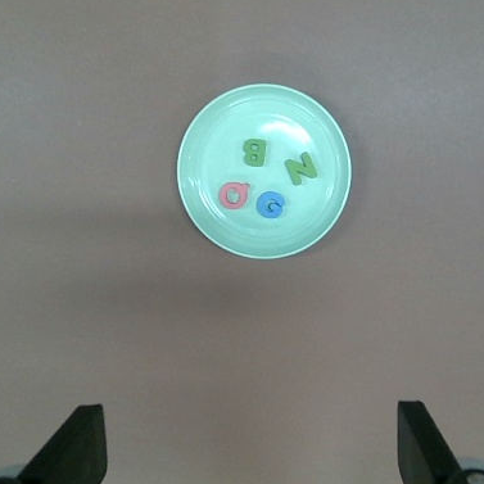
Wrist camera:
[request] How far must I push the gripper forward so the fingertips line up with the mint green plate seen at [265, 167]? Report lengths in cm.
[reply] 43.4
